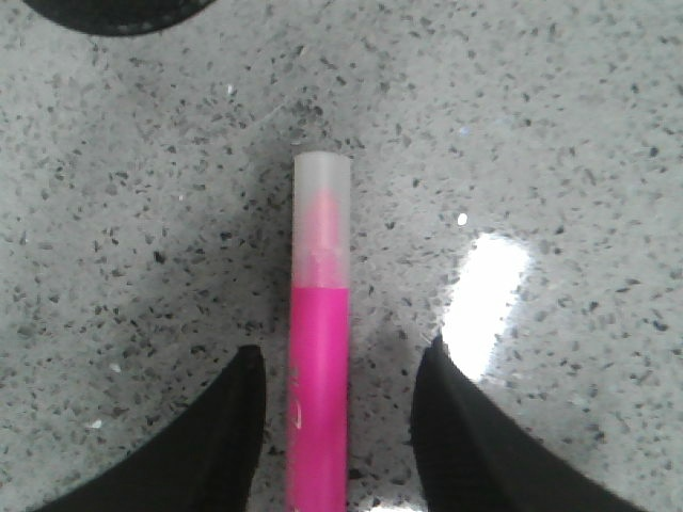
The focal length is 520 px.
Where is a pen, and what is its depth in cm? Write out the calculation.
Position in the image: (318, 330)
Edge pixels: (291, 331), (348, 332)
Size in the image = sqrt((348 - 291)**2 + (332 - 331)**2) = 57 px
Actual size ~ 1.5 cm
Depth = focal length * actual size / size in the image = 520 * 1.5 / 57 = 13.7 cm
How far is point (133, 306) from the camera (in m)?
0.15
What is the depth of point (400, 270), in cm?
14.6
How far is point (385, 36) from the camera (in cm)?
15.1
